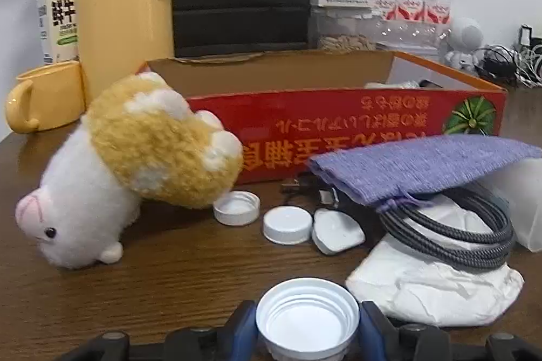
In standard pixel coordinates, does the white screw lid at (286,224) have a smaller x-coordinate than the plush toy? No
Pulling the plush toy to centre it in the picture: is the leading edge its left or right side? Right
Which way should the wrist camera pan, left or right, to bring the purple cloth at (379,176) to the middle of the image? Right
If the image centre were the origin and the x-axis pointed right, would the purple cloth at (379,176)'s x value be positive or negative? Positive
